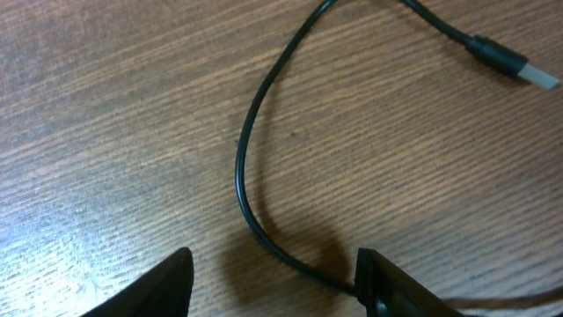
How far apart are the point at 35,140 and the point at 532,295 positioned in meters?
0.208

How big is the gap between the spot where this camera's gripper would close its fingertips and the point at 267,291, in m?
0.020

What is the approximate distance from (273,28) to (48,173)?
11.7 centimetres

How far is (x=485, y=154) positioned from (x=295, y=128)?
0.076 metres

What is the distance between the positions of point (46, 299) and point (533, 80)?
0.213m

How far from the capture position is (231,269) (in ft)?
0.358

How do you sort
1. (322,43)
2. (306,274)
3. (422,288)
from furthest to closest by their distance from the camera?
(322,43) → (306,274) → (422,288)

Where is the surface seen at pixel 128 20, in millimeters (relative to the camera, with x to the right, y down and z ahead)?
(-72, -65, 135)

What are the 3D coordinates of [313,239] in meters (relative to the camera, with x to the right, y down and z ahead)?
(0.013, 0.031, 0.110)

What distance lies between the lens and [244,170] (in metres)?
0.117

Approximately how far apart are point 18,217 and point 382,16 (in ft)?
0.588

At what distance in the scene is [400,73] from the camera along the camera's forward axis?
0.397 ft

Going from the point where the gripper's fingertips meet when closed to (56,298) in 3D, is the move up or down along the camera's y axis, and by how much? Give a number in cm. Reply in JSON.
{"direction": "down", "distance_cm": 2.0}

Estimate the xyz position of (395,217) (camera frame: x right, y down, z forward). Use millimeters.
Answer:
(45, 23, 109)

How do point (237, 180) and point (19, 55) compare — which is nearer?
point (237, 180)

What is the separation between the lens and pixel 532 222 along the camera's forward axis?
106 mm

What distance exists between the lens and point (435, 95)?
118 mm

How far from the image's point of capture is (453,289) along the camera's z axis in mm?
103

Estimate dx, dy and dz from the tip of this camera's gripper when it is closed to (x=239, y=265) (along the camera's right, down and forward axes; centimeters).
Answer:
(-1.5, 0.6, 1.4)

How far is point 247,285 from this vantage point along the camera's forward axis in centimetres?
10.8

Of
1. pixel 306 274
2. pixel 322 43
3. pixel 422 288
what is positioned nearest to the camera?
pixel 422 288

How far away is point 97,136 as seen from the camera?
124 millimetres

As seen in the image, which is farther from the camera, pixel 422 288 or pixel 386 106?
pixel 386 106

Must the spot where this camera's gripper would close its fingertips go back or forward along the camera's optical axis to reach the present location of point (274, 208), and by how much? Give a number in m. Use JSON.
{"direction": "forward", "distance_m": 0.018}

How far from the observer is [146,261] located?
0.112 m

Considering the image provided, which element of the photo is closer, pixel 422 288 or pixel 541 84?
pixel 422 288

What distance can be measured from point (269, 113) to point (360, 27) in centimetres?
5.6
